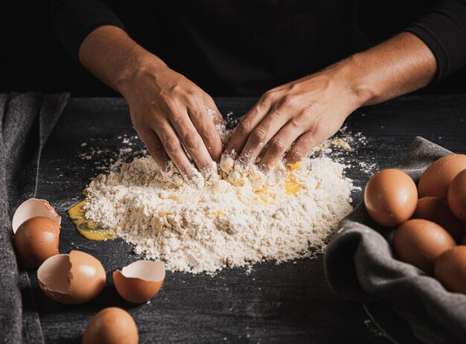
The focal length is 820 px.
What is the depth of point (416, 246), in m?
0.75
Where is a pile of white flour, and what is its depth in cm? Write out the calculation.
Position in the image: (222, 214)
Opposite edges: (86, 214), (350, 210)
Apparent size = √((350 − 86)² + (214 − 210)²) = 264 px
True size ≈ 28.0 cm
Depth = focal length × true size ÷ apparent size = 820 × 28.0 ÷ 264 = 87.0 cm
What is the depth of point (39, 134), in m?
1.05
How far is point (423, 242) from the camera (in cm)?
74.5
